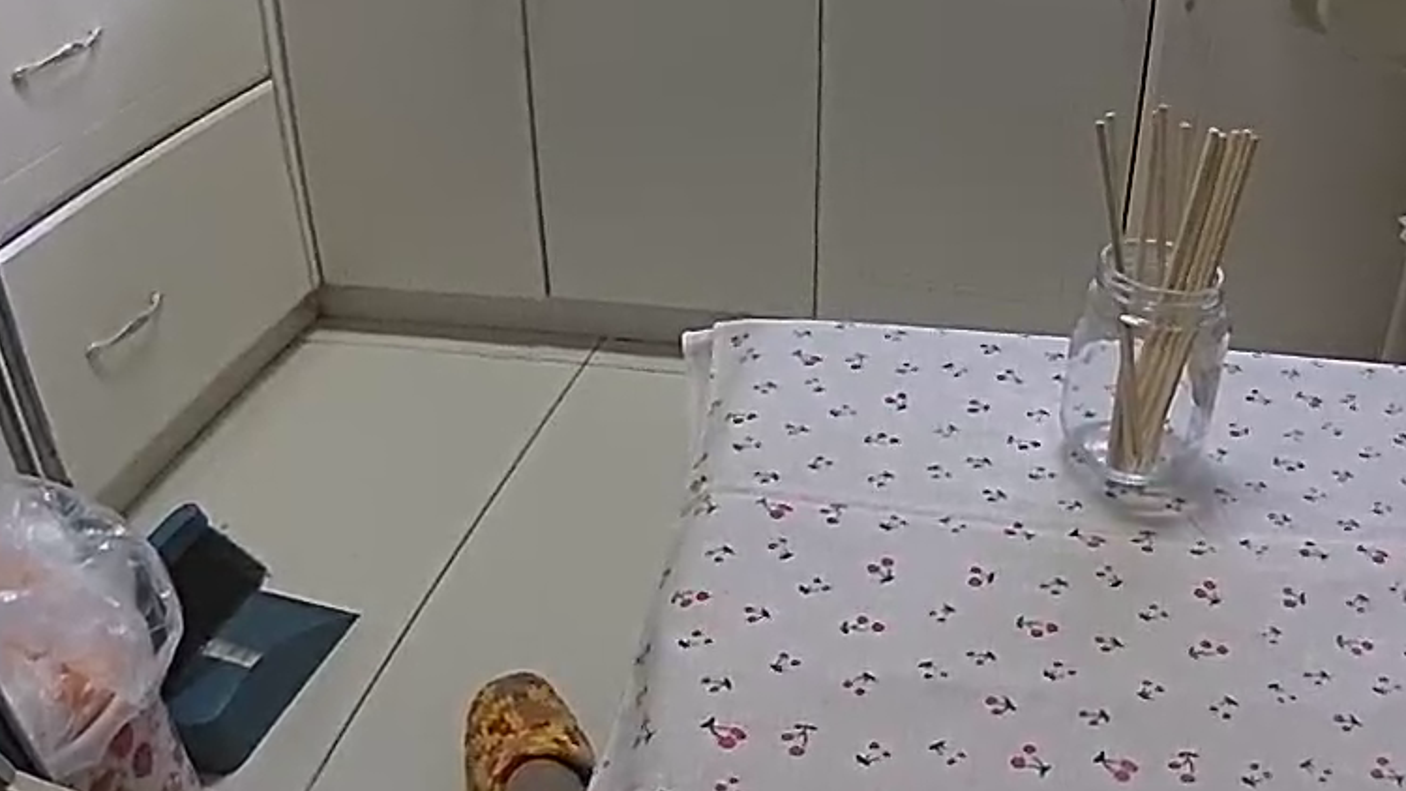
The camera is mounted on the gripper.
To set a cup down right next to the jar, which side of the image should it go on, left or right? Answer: right
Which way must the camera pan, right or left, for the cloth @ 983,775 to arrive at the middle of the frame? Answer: right
